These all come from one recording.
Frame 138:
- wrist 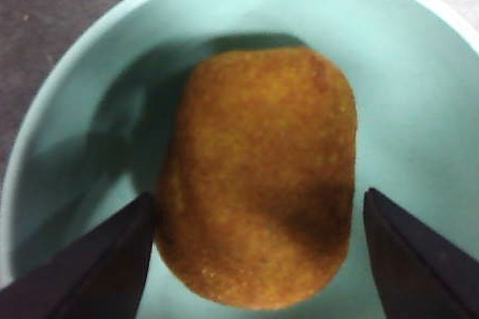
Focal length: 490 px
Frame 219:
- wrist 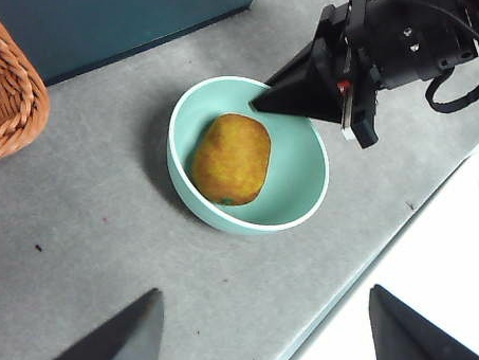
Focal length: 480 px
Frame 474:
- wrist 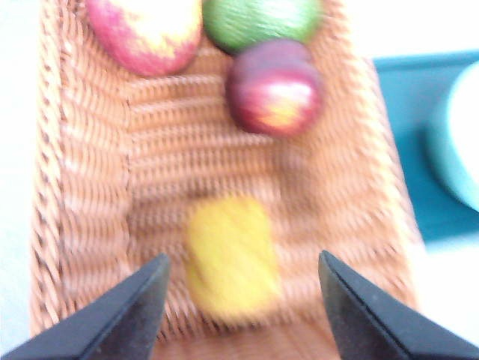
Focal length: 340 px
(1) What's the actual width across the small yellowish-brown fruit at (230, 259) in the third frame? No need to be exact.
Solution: 5 cm.
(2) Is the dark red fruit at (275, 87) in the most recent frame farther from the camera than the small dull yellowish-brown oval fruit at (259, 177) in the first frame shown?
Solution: Yep.
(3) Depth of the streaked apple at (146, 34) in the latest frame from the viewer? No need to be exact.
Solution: 20 cm.
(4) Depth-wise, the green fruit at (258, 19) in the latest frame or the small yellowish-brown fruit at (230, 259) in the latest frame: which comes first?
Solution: The small yellowish-brown fruit.
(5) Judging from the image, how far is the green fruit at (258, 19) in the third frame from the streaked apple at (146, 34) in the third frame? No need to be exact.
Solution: 7 cm.
